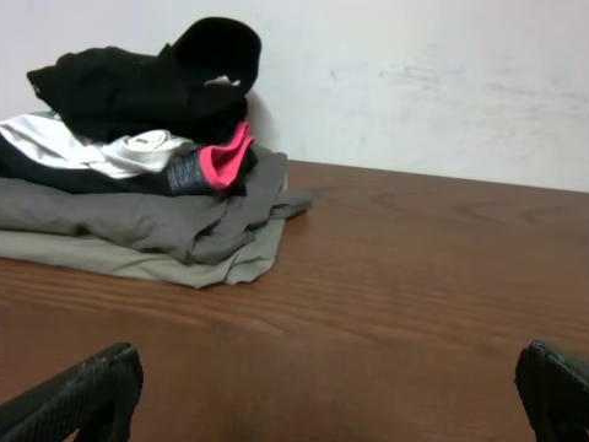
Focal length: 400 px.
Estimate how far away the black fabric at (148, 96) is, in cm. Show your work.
Actual size ≈ 20.0 cm
Edges: (63, 118), (257, 69)
Size in the image = √((257 - 63)² + (118 - 69)²) = 200 px
Depth = focal length · actual size / size in the image = 400 · 20.0 / 200 = 40.0 cm
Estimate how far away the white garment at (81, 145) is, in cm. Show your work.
Actual size ≈ 15.9 cm
Edges: (1, 133), (170, 159)
Size in the image = √((170 - 1)² + (159 - 133)²) = 171 px
Depth = focal length · actual size / size in the image = 400 · 15.9 / 171 = 37.2 cm
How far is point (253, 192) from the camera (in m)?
0.445
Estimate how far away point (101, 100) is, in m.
0.385
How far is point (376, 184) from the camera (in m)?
0.577
